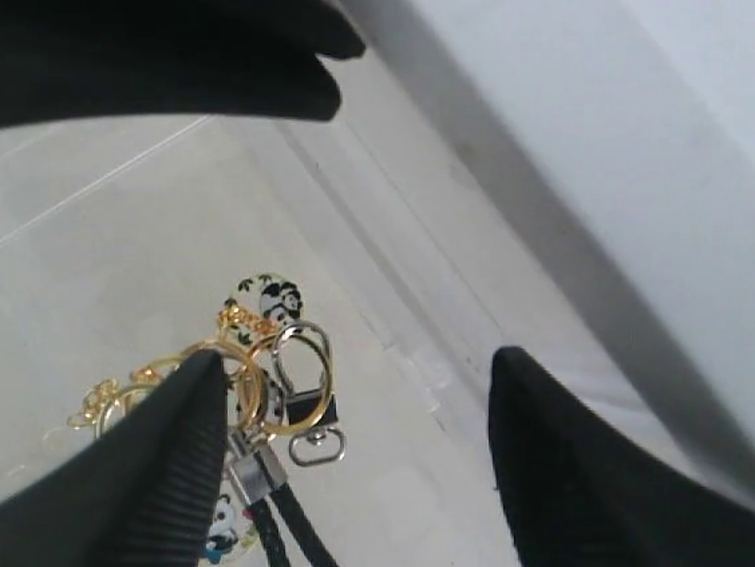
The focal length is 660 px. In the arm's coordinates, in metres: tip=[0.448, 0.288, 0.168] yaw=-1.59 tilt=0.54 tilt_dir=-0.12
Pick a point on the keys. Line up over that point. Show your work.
Keys: pixel (256, 381)
Spot straight below the gripper: (342, 370)
Error right in the picture ≈ -0.026 m
Error up in the picture ≈ -0.003 m
Picture right, in the arm's axes = (cos(yaw), sin(yaw)) = (cos(-1.59), sin(-1.59)) = (-0.019, -1.000)
Picture up, in the arm's axes = (-sin(yaw), cos(yaw)) = (1.000, -0.019)
Move = error right * picture right + error up * picture up = -0.026 * (-0.019, -1.000) + (-0.003) * (1.000, -0.019) = (-0.003, 0.026) m
New position = tip + move = (0.448, 0.288) + (-0.003, 0.026) = (0.445, 0.314) m
Length of the move = sqrt((-0.003)^2 + 0.026^2) = 0.026 m
Lined up already (within 0.02 m)? 0.026 >= 0.02, so no
